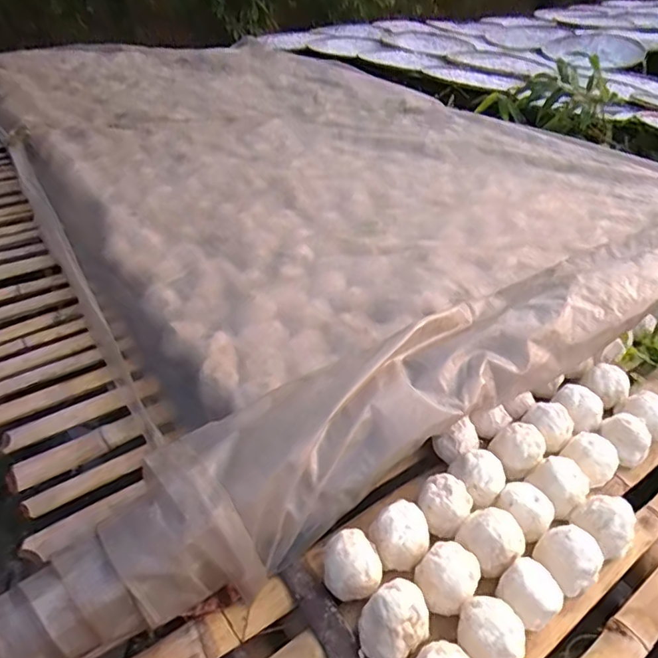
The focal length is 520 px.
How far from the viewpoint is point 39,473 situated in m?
0.719

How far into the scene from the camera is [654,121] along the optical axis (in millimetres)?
1983

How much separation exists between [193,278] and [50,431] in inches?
14.93

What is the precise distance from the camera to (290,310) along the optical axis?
0.951 metres

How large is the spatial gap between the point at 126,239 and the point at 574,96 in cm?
169.8

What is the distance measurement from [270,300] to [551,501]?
559 millimetres

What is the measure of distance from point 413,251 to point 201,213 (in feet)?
1.631

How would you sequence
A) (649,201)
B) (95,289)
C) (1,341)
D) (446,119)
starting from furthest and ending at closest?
1. (446,119)
2. (649,201)
3. (95,289)
4. (1,341)

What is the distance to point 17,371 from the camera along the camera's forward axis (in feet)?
2.800

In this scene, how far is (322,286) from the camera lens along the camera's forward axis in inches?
40.36

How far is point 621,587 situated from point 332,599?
1.191 feet

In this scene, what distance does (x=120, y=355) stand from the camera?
90.4 cm

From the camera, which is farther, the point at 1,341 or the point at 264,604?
the point at 1,341

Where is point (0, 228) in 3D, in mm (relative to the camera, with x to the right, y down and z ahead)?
(-756, -230, 1206)

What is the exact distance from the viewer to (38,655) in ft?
1.628

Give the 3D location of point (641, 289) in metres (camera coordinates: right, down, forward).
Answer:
(0.547, -0.069, 0.920)

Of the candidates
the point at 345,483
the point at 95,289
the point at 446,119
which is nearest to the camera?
the point at 345,483

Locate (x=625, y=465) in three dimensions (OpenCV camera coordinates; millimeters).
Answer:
(433, 200, 768)

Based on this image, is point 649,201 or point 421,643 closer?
point 421,643

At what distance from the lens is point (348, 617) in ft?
1.941

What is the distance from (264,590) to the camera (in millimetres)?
609

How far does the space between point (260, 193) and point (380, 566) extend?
99.9cm

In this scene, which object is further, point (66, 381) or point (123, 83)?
point (123, 83)
